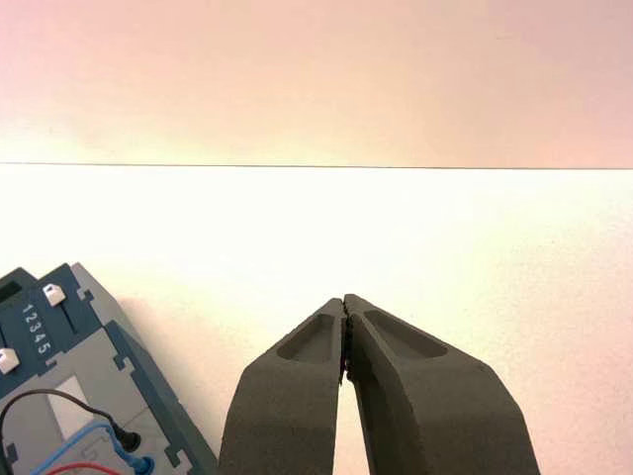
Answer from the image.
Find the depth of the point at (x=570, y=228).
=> The point at (x=570, y=228) lies at roughly 0.460 m from the camera.
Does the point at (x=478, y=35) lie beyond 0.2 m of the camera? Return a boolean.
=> True
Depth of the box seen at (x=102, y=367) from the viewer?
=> Measured from the camera, the box seen at (x=102, y=367) is 0.344 m away.
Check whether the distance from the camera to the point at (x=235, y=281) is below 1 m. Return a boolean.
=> True
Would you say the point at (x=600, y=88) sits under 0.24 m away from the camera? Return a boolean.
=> False
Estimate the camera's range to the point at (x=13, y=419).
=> From where the picture was taken, the point at (x=13, y=419) is about 0.326 m away.
